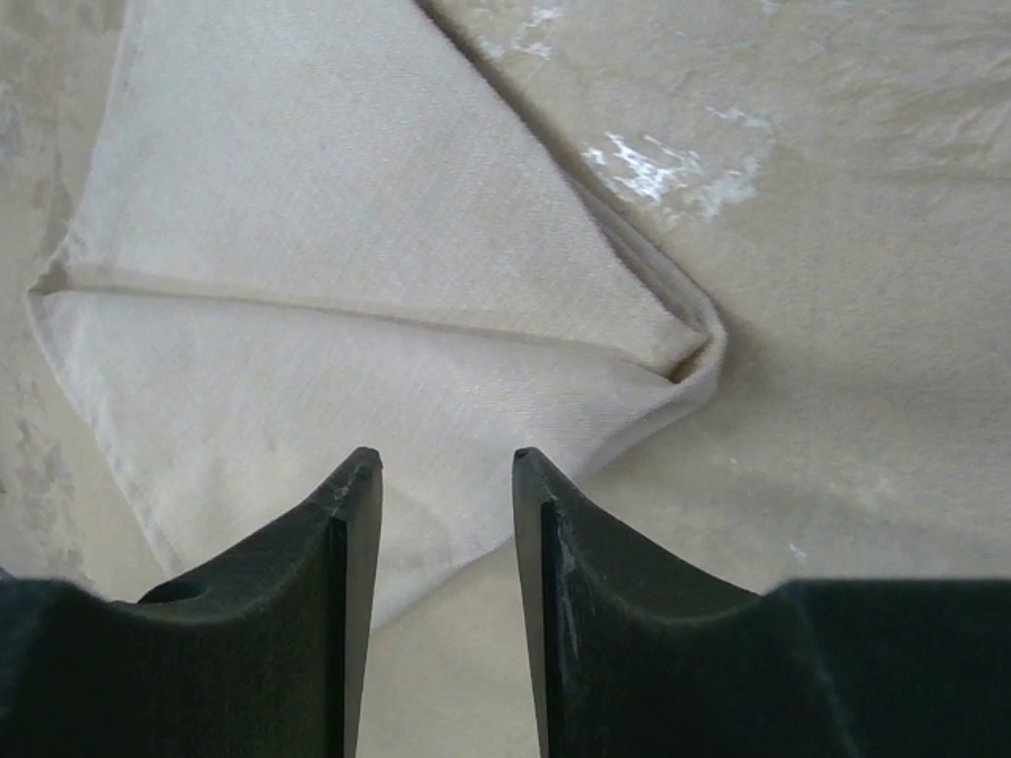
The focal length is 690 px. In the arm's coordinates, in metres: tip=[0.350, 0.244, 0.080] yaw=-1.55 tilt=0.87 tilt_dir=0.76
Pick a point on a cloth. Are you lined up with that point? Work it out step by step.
Cloth: pixel (340, 280)
Where the gripper would land if lowered vertically: (581, 395)
Error right in the image ≈ -0.101 m
Error up in the image ≈ 0.024 m
Image right, in the arm's axes = (cos(yaw), sin(yaw)) = (cos(-1.55), sin(-1.55)) = (0.021, -1.000)
Image up, in the arm's axes = (-sin(yaw), cos(yaw)) = (1.000, 0.021)
Move = error right × image right + error up × image up = -0.101 × (0.021, -1.000) + 0.024 × (1.000, 0.021) = (0.022, 0.102) m
Goal = tip + move = (0.350, 0.244) + (0.022, 0.102) = (0.372, 0.346) m
Length of the move = √(0.022² + 0.102²) = 0.104 m
Lined up (within 0.02 m)? 0.104 ≥ 0.02, so no
